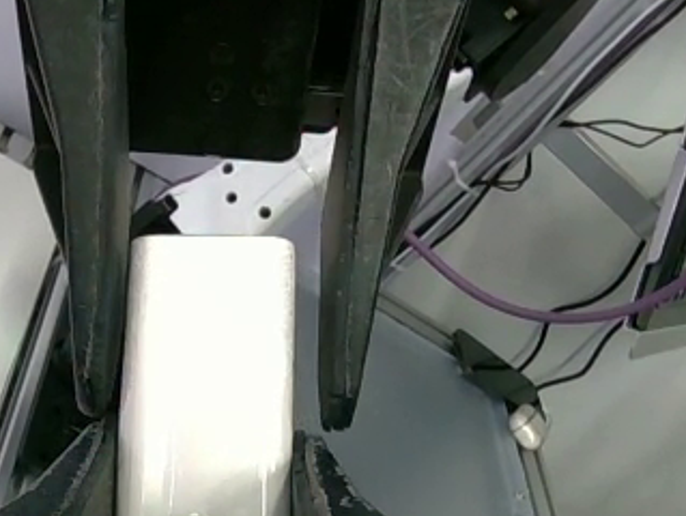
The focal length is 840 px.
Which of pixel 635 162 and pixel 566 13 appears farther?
pixel 635 162

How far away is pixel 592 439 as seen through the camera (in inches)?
49.60

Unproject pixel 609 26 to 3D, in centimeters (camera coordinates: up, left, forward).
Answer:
(18.6, -21.4, 73.5)

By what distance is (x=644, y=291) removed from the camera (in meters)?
0.634

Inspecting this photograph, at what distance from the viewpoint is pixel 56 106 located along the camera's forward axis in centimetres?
13.8

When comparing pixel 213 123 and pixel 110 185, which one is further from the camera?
pixel 213 123

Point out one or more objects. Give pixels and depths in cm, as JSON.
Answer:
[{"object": "charger", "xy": [207, 385], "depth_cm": 13.8}]

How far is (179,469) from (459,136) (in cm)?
69.1

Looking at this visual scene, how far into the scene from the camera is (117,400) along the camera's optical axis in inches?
5.60

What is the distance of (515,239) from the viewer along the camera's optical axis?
3.311ft

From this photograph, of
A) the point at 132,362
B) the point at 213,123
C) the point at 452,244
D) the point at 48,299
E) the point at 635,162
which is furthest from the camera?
the point at 452,244

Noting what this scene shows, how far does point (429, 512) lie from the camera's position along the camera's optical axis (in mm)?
761

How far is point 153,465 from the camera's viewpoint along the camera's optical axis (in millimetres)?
131

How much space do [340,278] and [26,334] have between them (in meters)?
0.497

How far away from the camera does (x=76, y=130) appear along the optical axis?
13.8 cm

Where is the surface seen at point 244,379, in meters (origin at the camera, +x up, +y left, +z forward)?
(-0.020, 0.017, 0.140)

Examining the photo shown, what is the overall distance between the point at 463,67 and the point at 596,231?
55.8 centimetres

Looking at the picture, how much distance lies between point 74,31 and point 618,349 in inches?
42.93
